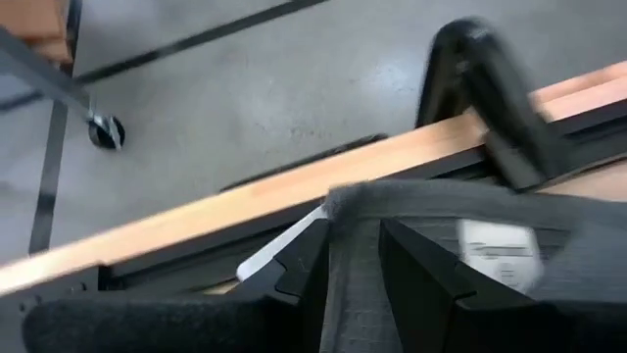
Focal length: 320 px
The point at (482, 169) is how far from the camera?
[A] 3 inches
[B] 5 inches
B
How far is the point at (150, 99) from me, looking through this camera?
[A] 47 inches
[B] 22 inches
A
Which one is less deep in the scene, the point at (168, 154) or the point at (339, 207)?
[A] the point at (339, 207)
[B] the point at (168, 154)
A
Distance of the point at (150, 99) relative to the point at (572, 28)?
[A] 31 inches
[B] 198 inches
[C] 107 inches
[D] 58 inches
D
